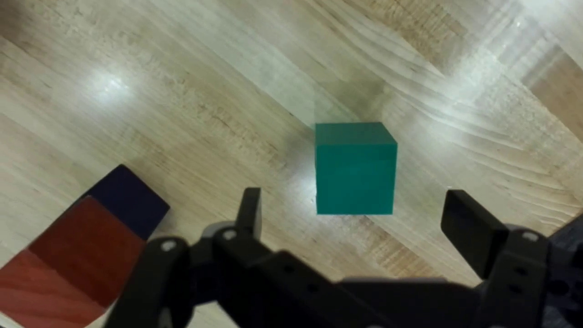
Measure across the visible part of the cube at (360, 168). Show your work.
Actual size: about 4.4 cm
Endpoints: (315, 168), (396, 168)
Size in the image = 396 - 315 = 81 px
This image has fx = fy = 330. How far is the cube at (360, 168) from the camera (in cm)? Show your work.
Depth = focal length * actual size / size in the image = 330 * 4.4 / 81 = 17.9 cm
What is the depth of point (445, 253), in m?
0.257
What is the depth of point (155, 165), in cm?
24.6
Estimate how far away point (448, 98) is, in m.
0.209
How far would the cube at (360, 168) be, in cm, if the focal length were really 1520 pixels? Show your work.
Depth = focal length * actual size / size in the image = 1520 * 4.4 / 81 = 82.6 cm
